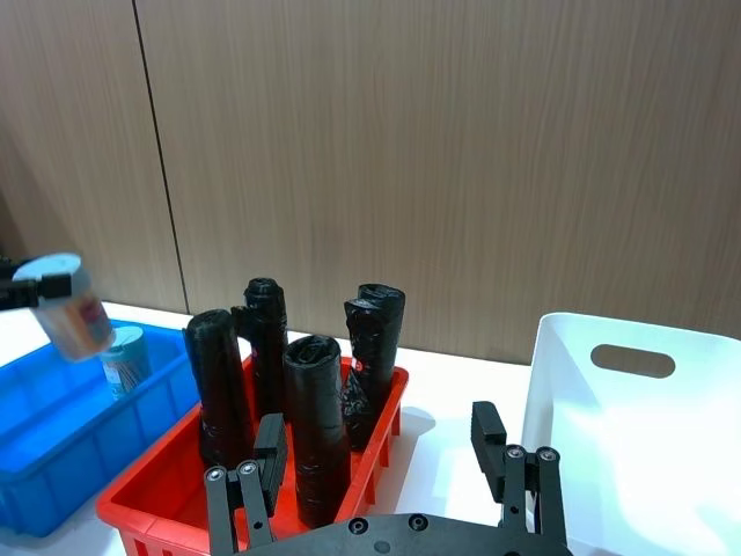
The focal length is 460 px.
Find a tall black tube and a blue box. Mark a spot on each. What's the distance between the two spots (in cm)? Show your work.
Tall black tube: at (313, 356), depth ≈ 32.7 cm
Blue box: at (65, 402), depth ≈ 53.6 cm
Difference across the image ≈ 33.3 cm
Depth difference = 53.6 − 32.7 = 20.9 cm
Straight-line distance = √(difference across the image² + depth difference²) = √(33.3² + 20.9²) = 39.3 cm
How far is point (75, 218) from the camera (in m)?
0.77
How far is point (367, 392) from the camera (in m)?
0.44
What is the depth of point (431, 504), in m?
0.40
